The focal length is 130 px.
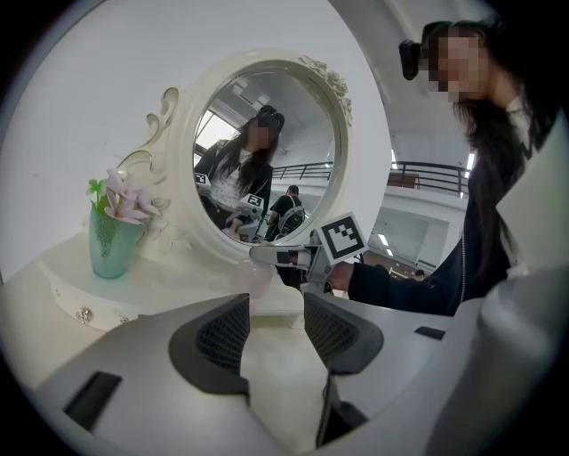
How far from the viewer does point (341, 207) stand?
499mm

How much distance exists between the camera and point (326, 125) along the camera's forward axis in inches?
16.08

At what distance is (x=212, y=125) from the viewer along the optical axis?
0.722 ft

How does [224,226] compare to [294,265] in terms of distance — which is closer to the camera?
[294,265]

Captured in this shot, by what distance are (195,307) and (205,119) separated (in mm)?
318

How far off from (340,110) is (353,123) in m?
0.082

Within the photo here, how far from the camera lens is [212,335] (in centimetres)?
6.2

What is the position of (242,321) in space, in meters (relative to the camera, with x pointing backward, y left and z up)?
(-0.094, 0.033, -0.078)

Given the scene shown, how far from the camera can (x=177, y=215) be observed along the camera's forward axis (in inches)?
8.39

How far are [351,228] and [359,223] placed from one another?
593 millimetres

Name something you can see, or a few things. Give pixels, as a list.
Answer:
- pinkish container (252, 278)

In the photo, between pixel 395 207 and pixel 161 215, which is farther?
pixel 395 207

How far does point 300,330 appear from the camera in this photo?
14.14 inches

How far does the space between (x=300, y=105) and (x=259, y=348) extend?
67.9 cm

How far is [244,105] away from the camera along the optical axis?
0.796ft

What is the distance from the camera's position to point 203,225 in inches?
9.50

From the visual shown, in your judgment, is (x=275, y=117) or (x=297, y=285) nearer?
(x=297, y=285)

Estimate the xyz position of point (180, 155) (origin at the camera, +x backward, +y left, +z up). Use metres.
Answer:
(-0.184, 0.178, 0.125)
